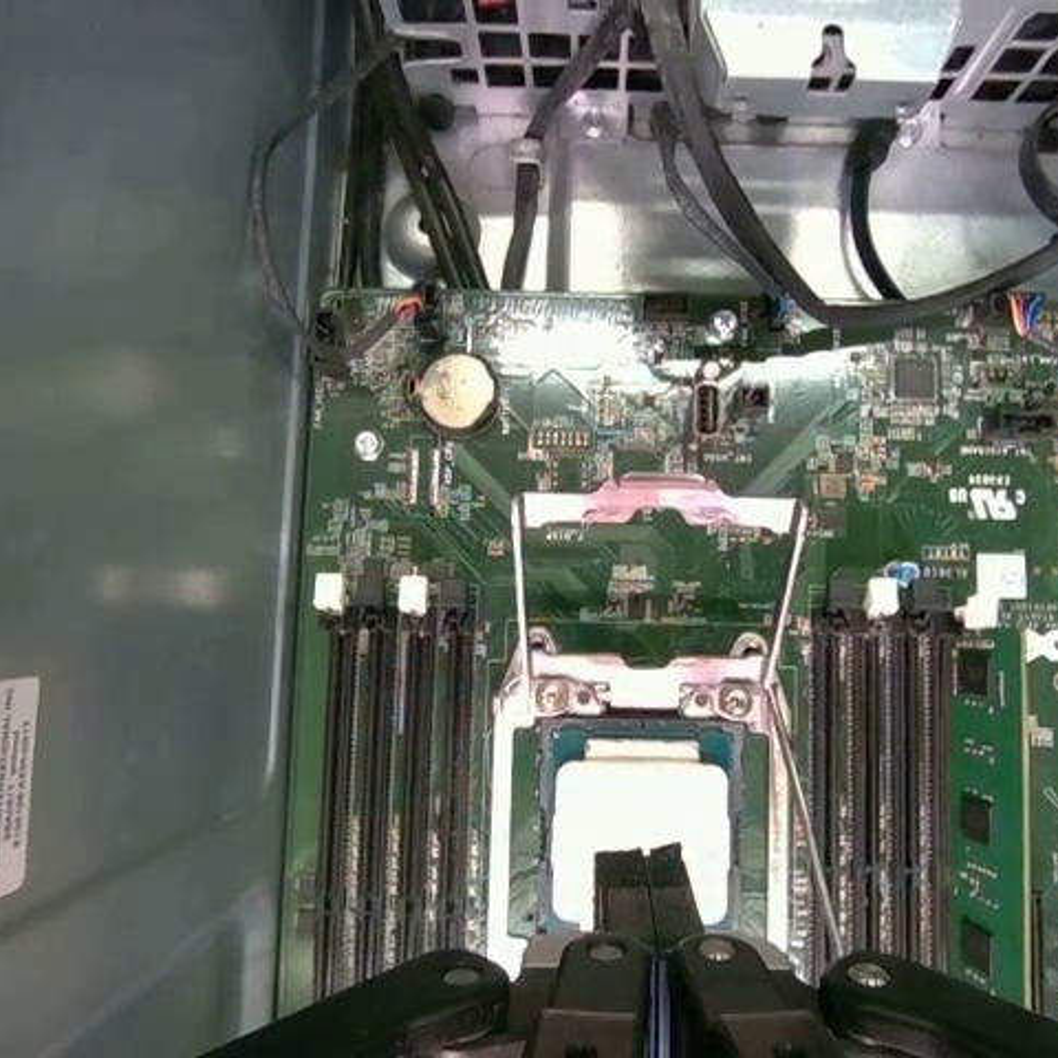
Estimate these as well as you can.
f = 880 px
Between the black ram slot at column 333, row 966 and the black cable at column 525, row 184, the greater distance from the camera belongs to the black cable.
